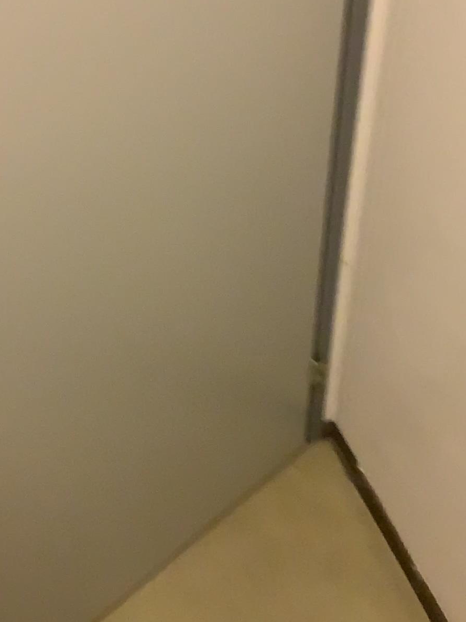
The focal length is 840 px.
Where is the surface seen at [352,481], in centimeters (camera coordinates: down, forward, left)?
(35, 178, -24)

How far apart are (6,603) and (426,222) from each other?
0.87 meters

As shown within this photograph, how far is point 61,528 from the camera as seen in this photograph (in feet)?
4.39

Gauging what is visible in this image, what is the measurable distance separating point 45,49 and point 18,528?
28.8 inches

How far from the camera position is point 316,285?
154 cm

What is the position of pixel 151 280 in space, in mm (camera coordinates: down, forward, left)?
(-42, 1180, 114)

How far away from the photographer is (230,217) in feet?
4.06

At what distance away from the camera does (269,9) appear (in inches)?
42.3

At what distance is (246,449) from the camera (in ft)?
5.48

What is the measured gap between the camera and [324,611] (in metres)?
1.60

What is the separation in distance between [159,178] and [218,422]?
23.3 inches

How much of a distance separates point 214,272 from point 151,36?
43cm

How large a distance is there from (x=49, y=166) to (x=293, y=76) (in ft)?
1.34

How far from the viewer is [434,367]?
1318mm

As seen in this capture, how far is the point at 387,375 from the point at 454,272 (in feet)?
1.19

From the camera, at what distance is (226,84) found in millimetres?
1080

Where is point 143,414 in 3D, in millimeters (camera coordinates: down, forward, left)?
(165, 1344, 142)

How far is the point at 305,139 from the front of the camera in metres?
1.27
